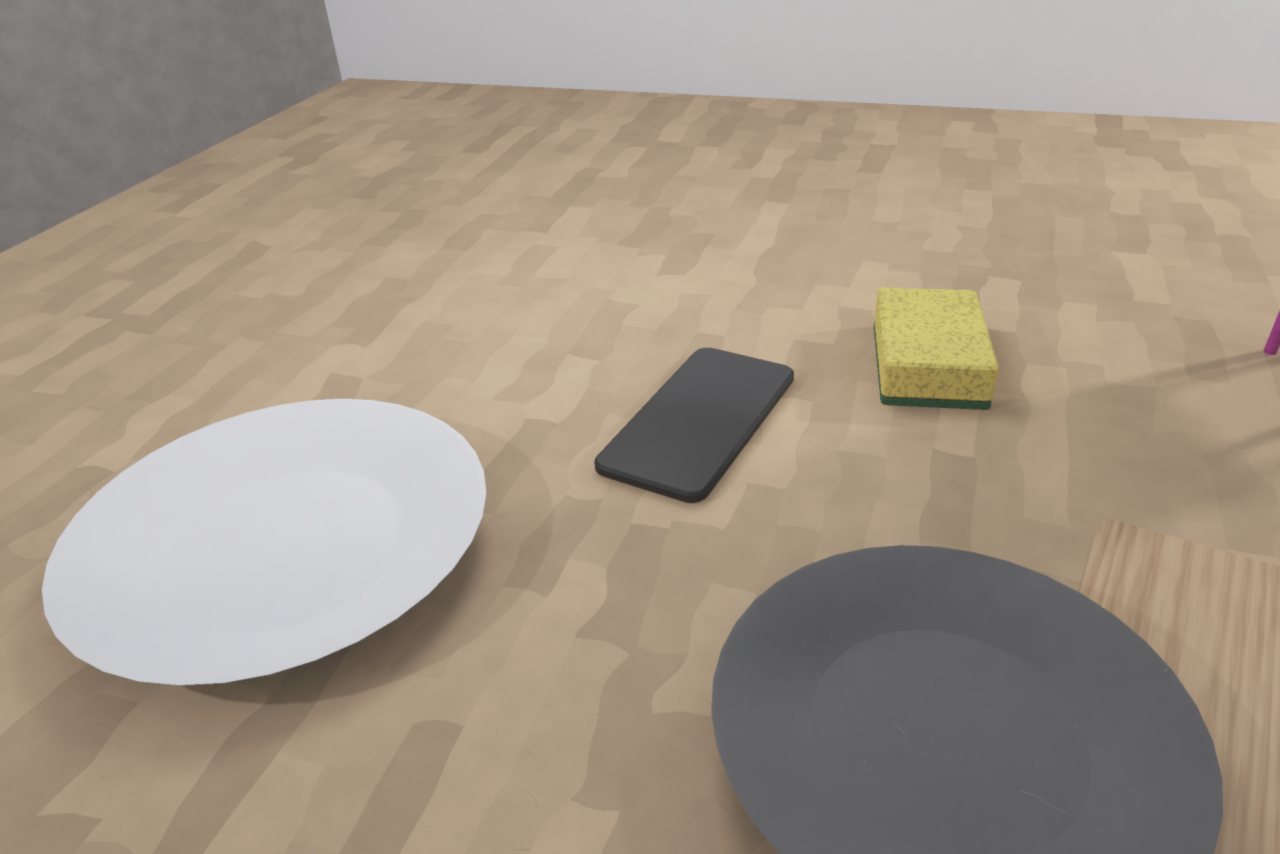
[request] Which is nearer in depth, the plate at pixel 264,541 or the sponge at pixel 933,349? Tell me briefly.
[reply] The plate sits closer.
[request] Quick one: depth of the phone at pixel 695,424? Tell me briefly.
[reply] Close to 58.8 centimeters.
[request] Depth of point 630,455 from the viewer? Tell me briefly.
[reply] Around 56.5 centimeters.
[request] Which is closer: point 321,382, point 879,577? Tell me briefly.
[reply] Point 879,577 is closer.
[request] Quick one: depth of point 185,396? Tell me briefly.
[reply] The camera is 65.8 centimeters from point 185,396.
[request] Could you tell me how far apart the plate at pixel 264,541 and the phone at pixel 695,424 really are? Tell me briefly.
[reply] Around 26.2 centimeters.
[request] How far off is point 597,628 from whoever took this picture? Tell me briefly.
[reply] Point 597,628 sits about 46.4 centimeters away.
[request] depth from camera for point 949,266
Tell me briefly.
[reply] Looks like 76.8 centimeters.
